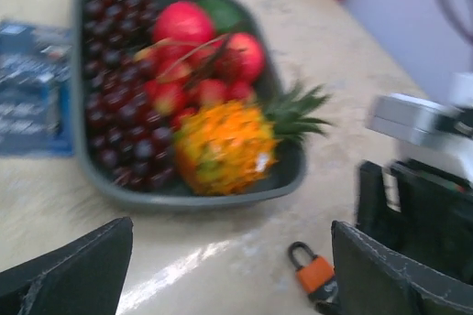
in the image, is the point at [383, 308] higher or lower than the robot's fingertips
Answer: Lower
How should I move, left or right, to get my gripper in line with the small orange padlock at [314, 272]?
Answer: Right
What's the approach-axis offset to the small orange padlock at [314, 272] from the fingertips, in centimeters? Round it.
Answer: 10 cm
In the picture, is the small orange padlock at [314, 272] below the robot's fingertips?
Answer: Yes
